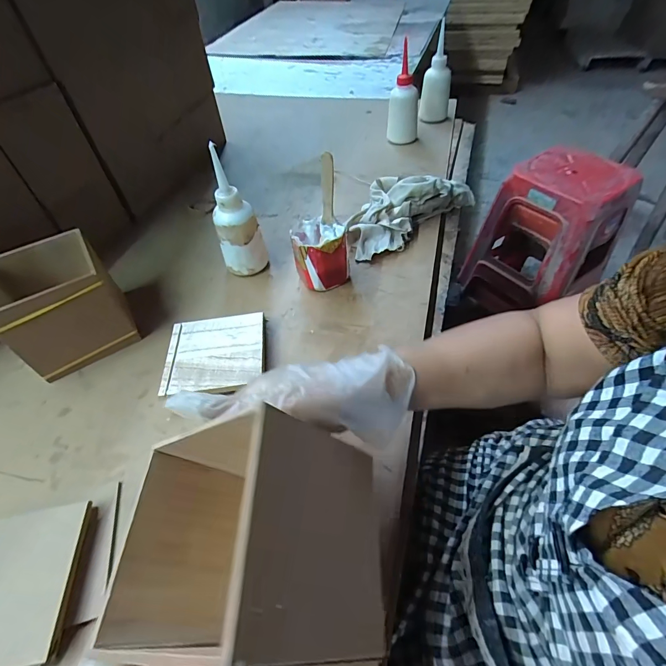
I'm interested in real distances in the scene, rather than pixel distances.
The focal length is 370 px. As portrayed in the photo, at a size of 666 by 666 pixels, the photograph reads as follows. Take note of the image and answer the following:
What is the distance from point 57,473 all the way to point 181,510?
19.8cm

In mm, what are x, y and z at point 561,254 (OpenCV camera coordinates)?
(629, -217, 1012)

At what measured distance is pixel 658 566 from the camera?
0.169 meters

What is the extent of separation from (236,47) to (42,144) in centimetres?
133.9

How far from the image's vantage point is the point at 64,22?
517mm

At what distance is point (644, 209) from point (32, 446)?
2.016 metres

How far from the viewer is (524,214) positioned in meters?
1.067

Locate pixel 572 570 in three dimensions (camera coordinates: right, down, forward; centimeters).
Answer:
(12.1, 12.0, 18.6)

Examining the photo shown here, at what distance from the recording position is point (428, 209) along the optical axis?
0.572 m

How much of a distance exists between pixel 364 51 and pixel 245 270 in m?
1.504

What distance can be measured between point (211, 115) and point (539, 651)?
928 mm

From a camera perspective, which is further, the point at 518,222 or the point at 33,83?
the point at 518,222

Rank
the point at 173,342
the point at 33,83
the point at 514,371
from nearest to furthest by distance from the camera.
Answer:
the point at 514,371, the point at 173,342, the point at 33,83

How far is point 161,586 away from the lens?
22.4cm

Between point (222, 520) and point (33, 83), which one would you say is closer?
point (222, 520)

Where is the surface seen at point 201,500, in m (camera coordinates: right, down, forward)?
(-0.095, 0.121, 0.267)

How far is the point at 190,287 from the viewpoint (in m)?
0.533

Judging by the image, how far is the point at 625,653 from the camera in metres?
0.161

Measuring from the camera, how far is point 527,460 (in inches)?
14.09

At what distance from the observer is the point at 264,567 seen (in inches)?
7.22

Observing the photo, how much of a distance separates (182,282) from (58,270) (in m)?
0.145

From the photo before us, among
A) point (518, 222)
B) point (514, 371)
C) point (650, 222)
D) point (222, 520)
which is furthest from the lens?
point (650, 222)

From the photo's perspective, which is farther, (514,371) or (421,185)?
(421,185)
